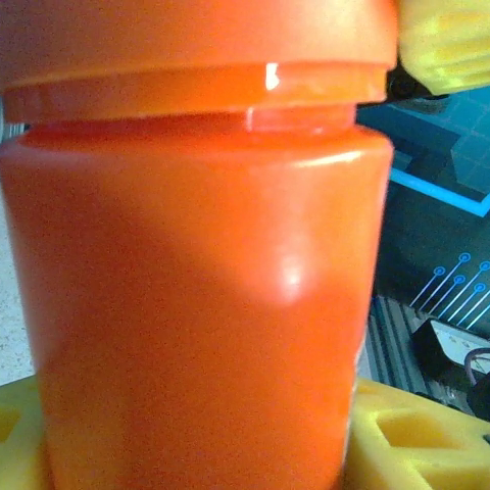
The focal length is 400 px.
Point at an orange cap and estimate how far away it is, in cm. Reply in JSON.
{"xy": [64, 60], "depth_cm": 4.2}
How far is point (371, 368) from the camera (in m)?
0.573
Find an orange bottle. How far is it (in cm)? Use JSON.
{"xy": [194, 181], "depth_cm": 4.1}
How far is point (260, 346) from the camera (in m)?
0.047
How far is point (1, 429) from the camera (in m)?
0.069
